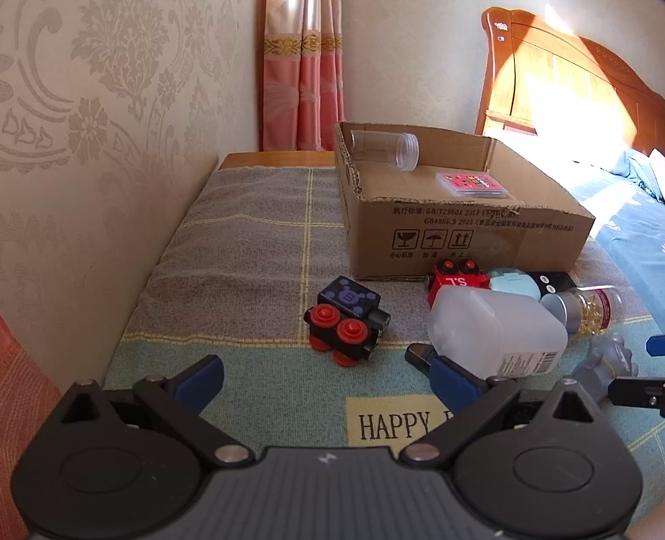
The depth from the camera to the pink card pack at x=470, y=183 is 38.8 cm.
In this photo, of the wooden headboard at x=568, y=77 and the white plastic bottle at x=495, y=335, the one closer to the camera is the white plastic bottle.
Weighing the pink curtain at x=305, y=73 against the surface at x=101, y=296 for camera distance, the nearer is the surface at x=101, y=296.
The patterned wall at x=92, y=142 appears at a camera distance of 16.4 cm.
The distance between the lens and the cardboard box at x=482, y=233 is 24.7 cm.
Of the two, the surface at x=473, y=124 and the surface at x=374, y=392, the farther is the surface at x=473, y=124.
